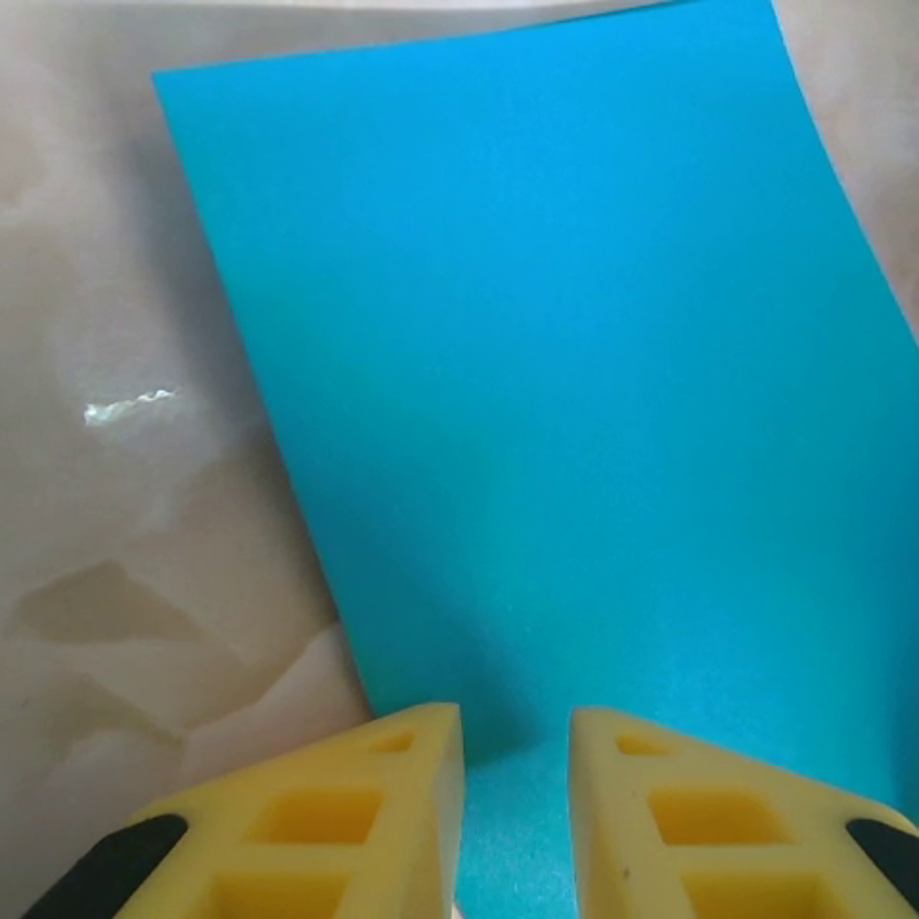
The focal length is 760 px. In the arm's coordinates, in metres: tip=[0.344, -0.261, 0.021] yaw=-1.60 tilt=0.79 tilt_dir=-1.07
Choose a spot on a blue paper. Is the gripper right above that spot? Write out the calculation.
Blue paper: pixel (600, 393)
Spot straight below the gripper: (502, 734)
Error right in the picture ≈ 0.017 m
Error up in the picture ≈ 0.044 m
Picture right, in the arm's axes = (cos(yaw), sin(yaw)) = (cos(-1.60), sin(-1.60)) = (-0.029, -1.000)
Picture up, in the arm's axes = (-sin(yaw), cos(yaw)) = (1.000, -0.029)
Move = error right × picture right + error up × picture up = 0.017 × (-0.029, -1.000) + 0.044 × (1.000, -0.029) = (0.044, -0.018) m
Target = tip + move = (0.344, -0.261) + (0.044, -0.018) = (0.388, -0.279) m
Length of the move = √(0.044² + (-0.018)²) = 0.048 m
Lined up (within 0.02 m)? 0.048 ≥ 0.02, so no
